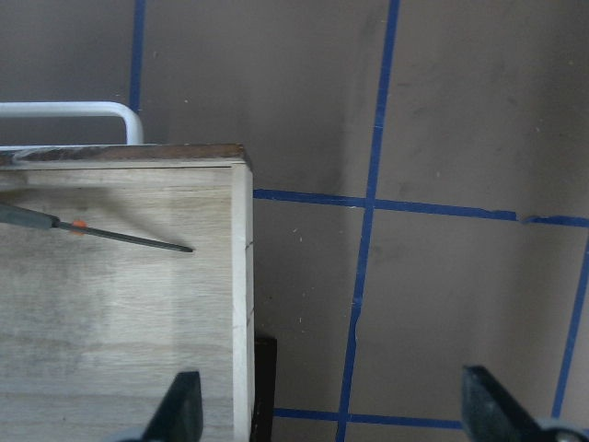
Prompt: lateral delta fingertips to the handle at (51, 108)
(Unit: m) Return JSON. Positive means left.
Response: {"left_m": 0.177}

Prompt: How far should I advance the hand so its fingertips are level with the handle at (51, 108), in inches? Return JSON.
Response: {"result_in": 5.4}

